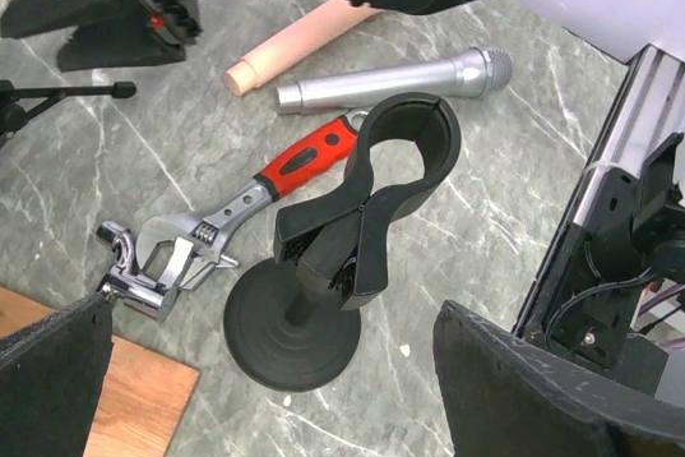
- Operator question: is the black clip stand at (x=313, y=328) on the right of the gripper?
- yes
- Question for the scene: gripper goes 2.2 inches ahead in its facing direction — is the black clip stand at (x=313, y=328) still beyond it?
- yes
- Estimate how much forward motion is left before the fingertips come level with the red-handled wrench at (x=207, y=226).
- 8.5 inches
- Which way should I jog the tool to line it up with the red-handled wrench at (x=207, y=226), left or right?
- left
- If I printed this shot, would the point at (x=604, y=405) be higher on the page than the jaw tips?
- no
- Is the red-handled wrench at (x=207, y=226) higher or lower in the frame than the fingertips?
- higher
